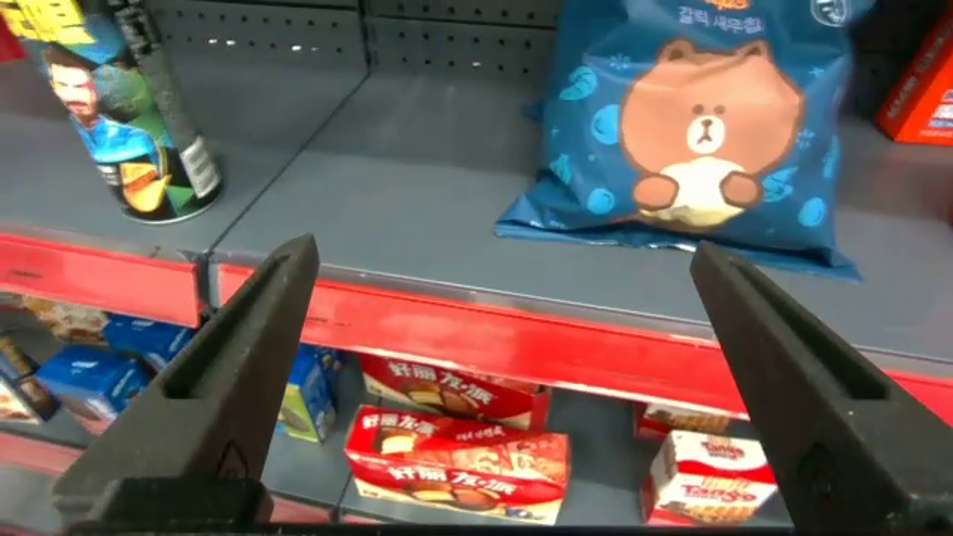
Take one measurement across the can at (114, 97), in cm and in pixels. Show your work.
Physical span ≈ 6.0 cm
Edges: (73, 123), (167, 65)
Span in the image = √((167 − 73)² + (123 − 65)²) = 110 px
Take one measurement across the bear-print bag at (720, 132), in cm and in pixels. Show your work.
Physical span ≈ 14.9 cm
Edges: (544, 123), (837, 138)
Span in the image = √((837 − 544)² + (138 − 123)²) = 293 px
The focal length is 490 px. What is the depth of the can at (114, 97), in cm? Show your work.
Distance = focal length × physical span ÷ span in the image = 490 × 6.0 ÷ 110 = 26.7 cm
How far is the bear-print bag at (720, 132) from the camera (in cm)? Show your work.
Distance = focal length × physical span ÷ span in the image = 490 × 14.9 ÷ 293 = 24.9 cm
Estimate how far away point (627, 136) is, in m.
0.258
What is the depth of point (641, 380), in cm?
26.2
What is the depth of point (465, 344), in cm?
27.7
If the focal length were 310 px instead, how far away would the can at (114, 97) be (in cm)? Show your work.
Distance = focal length × physical span ÷ span in the image = 310 × 6.0 ÷ 110 = 16.9 cm
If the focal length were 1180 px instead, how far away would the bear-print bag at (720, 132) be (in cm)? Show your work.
Distance = focal length × physical span ÷ span in the image = 1180 × 14.9 ÷ 293 = 60.0 cm
